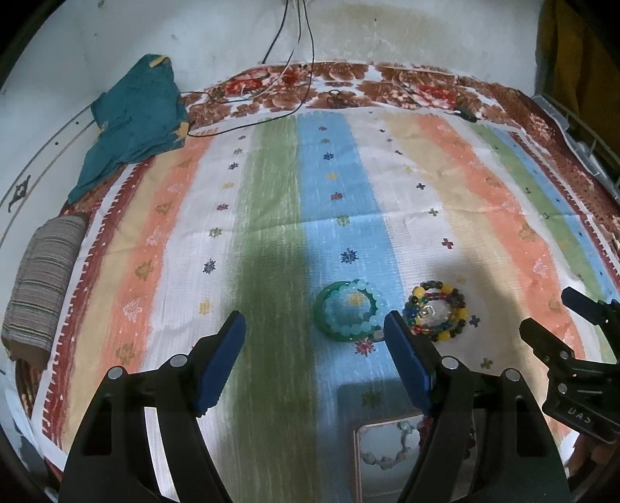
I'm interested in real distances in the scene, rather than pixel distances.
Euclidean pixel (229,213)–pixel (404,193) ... 28.3 cm
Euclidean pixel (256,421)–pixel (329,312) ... 14.5 cm
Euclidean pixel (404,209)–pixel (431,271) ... 11.0 cm
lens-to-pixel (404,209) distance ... 33.9 cm
